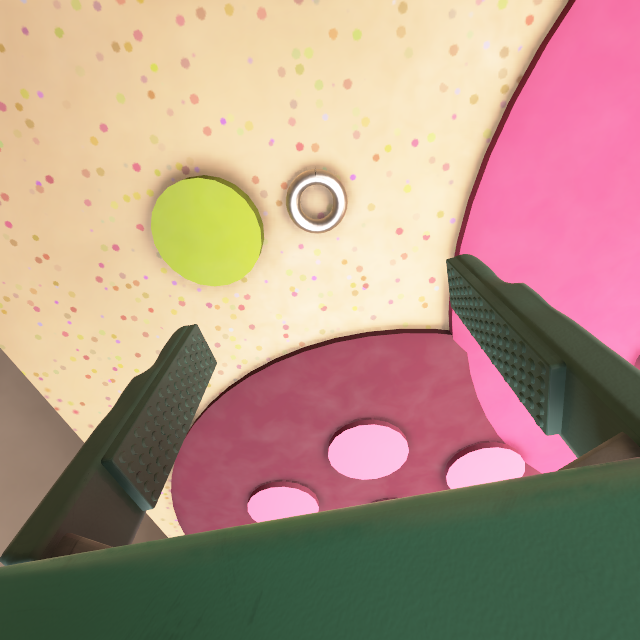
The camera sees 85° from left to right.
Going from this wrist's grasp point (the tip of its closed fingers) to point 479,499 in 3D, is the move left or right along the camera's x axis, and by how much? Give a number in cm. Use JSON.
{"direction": "right", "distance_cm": 1.8}

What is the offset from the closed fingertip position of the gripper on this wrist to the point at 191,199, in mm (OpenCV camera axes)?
(-134, -123, 213)

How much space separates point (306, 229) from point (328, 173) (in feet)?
0.204

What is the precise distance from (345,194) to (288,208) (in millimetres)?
63

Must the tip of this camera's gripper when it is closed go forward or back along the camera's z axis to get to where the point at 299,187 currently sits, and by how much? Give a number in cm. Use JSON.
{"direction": "forward", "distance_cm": 21.6}

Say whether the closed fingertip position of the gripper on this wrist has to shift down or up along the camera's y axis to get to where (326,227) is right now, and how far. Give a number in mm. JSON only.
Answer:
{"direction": "up", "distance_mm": 100}

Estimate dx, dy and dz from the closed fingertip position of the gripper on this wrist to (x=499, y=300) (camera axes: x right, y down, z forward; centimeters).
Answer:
(5.1, -0.4, -4.6)

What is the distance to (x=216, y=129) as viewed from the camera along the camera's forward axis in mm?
349

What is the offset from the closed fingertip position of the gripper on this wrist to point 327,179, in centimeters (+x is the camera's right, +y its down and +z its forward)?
(0.7, -14.3, 21.2)

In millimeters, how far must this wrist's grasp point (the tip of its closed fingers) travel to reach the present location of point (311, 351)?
324

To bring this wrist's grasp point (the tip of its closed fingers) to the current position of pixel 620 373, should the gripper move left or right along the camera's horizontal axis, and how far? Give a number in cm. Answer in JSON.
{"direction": "right", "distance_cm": 5.7}

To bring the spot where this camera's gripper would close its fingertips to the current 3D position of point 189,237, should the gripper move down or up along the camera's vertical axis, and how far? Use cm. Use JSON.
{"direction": "up", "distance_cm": 8.8}

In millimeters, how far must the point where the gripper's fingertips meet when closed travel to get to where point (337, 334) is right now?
324

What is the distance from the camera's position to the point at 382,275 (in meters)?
0.427

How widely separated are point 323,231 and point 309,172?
63 mm

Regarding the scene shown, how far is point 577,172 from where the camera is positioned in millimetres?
350

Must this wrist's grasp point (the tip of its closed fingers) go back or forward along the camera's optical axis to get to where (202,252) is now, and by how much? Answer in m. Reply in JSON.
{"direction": "forward", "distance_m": 0.239}

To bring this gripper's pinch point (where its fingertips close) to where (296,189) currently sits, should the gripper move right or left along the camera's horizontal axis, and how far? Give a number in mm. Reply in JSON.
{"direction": "left", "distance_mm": 26}

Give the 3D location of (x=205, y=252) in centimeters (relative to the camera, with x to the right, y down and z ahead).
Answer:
(-12.7, -7.5, 38.5)

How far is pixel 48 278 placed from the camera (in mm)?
428
